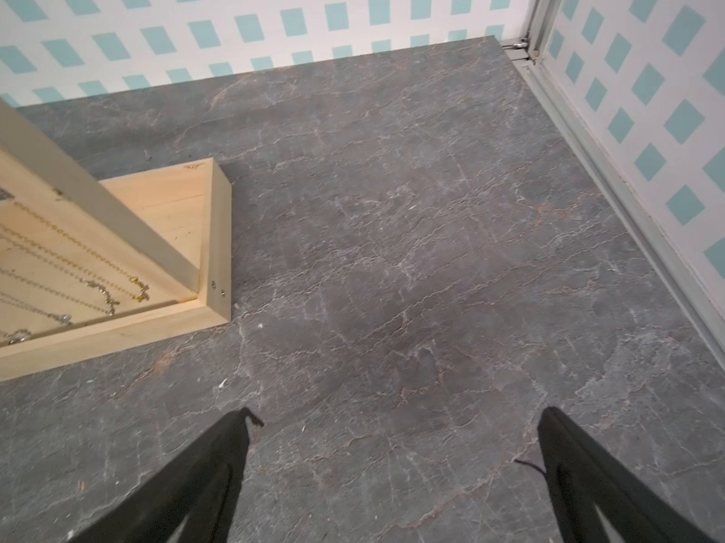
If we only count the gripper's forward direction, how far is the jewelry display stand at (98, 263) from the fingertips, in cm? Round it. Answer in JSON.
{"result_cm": 11}

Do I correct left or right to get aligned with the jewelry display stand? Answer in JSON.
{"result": "left"}

